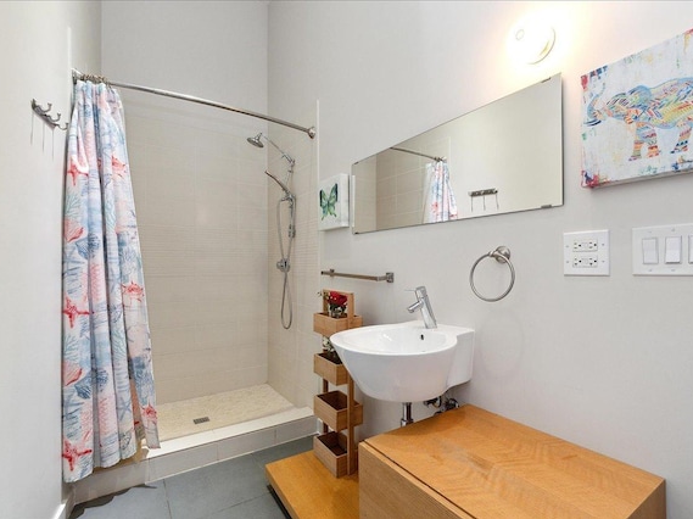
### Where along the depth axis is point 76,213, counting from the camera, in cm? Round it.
Point 76,213 sits about 175 cm away.

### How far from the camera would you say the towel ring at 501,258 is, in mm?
Looks like 1409 mm.

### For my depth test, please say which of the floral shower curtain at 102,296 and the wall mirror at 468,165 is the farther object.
The floral shower curtain is more distant.

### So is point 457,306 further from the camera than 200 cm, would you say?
no

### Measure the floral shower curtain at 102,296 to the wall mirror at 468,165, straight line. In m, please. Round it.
approx 1.59 m

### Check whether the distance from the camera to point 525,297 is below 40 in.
no

